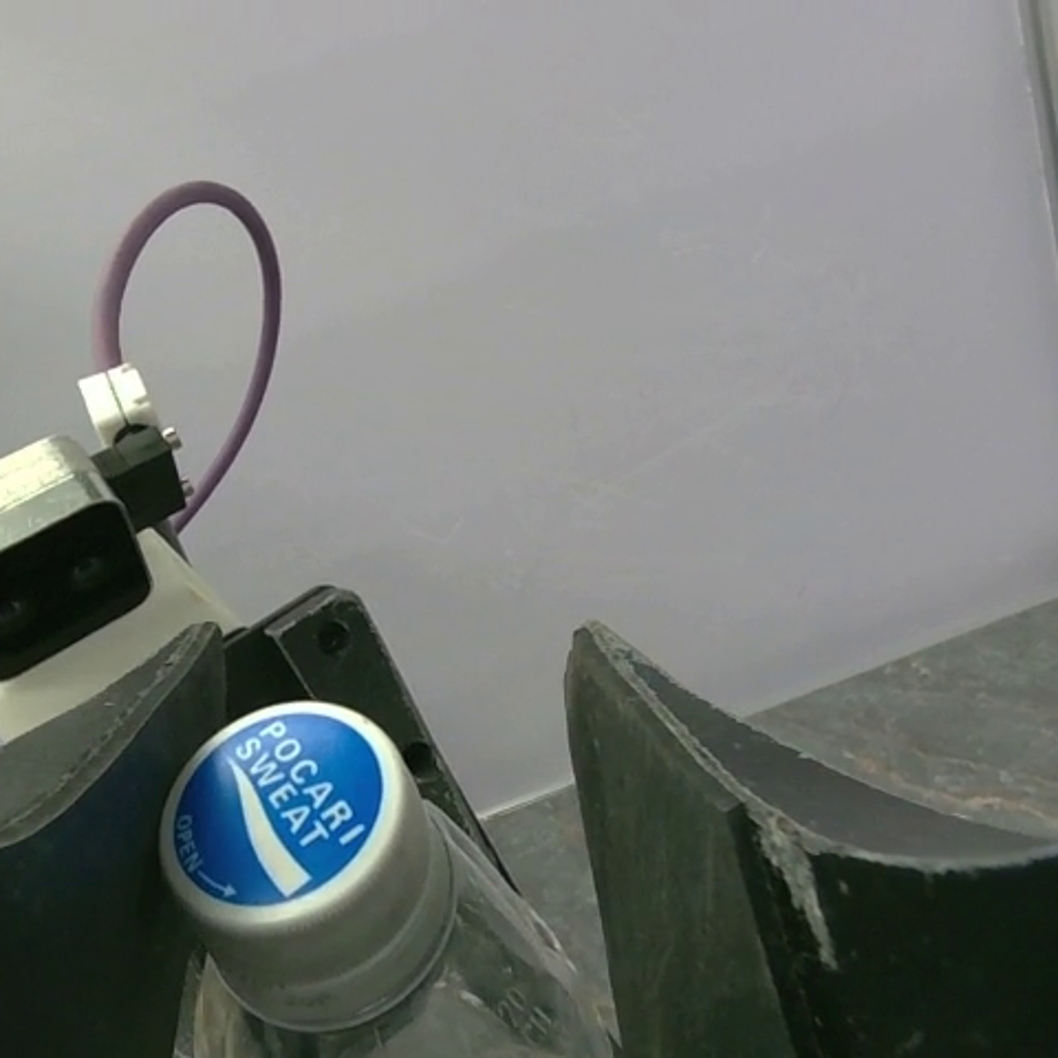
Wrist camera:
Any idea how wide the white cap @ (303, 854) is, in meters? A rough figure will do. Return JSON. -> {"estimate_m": 0.03}
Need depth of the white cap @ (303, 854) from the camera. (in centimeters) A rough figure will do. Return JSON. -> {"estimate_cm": 10}
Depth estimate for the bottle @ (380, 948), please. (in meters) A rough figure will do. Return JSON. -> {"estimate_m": 0.10}
